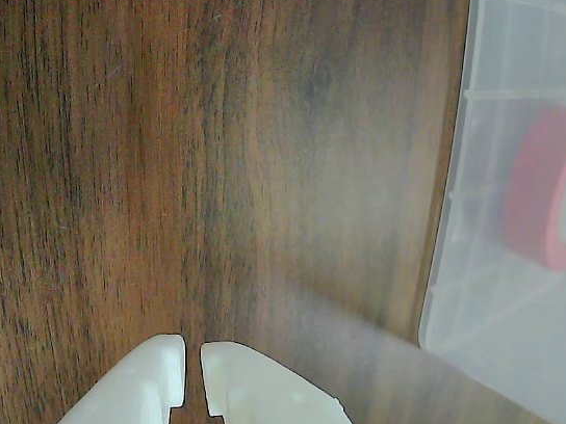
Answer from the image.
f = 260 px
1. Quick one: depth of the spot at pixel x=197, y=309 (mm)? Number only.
152
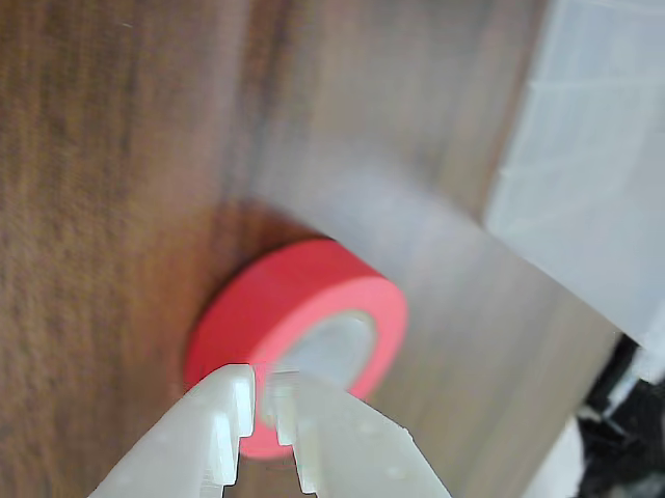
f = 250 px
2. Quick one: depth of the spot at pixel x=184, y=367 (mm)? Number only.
140
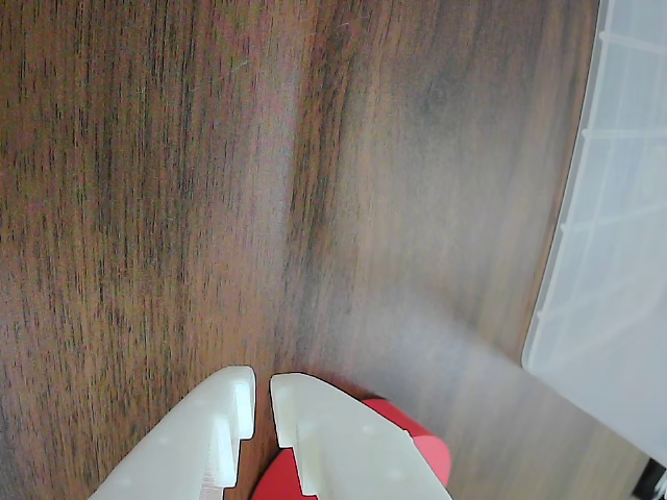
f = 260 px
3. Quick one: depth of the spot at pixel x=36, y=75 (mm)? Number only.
96
